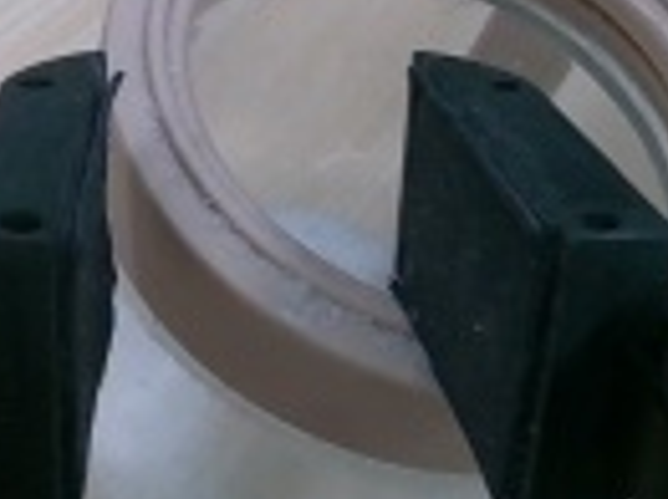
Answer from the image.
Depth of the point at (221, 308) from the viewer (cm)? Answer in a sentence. It's 9.9 centimetres away.
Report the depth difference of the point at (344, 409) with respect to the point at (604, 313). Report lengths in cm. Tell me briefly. 2.0 centimetres more distance.
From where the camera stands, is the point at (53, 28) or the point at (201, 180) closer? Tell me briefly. The point at (201, 180).
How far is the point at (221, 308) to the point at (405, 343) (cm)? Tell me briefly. About 1.7 centimetres, straight-line.
